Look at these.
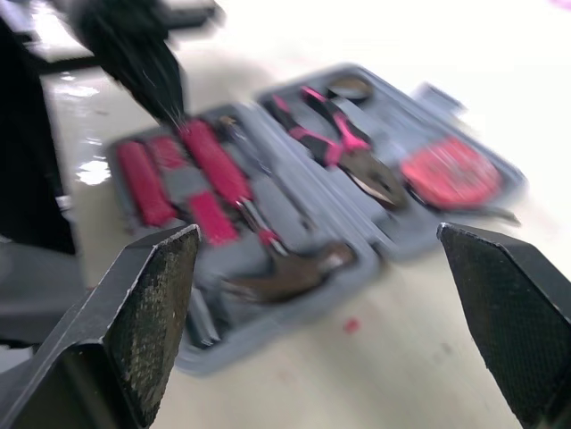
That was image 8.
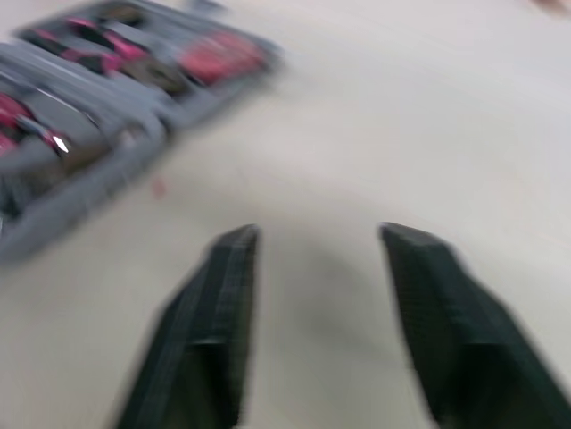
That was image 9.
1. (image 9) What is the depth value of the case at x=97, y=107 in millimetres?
It's roughly 228 mm from the lens.
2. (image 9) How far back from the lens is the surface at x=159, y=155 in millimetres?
208 mm from the camera.
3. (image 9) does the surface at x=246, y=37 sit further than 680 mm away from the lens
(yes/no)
No.
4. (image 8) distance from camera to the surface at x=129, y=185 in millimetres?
About 253 mm from the camera.
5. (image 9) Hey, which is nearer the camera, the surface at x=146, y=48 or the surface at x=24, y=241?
The surface at x=24, y=241 sits closer.
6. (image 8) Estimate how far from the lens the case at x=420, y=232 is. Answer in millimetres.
About 215 mm from the camera.
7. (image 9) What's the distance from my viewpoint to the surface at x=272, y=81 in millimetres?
It's 266 mm away.
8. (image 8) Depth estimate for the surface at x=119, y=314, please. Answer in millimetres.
Depth: 59 mm.
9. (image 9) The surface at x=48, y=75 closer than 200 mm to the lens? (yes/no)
No.
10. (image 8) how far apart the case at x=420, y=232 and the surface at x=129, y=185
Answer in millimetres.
Looks like 202 mm.
